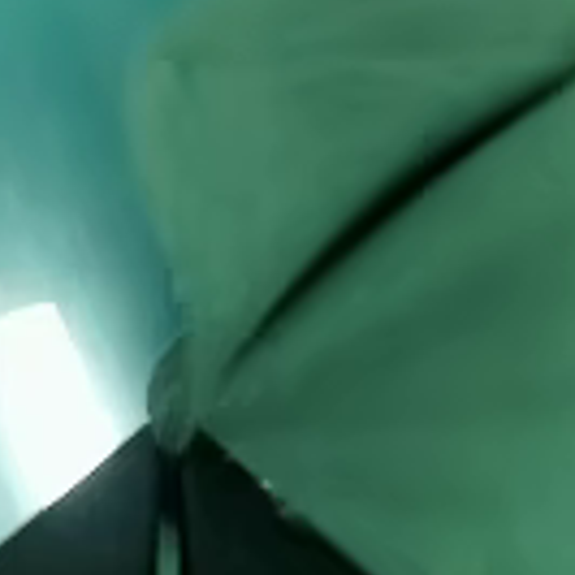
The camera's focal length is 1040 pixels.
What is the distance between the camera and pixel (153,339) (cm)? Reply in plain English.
40.4cm, roughly.

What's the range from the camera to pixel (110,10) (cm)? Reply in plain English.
Roughly 41.6cm from the viewpoint.

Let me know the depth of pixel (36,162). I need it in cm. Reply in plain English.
The depth is 41.2cm.

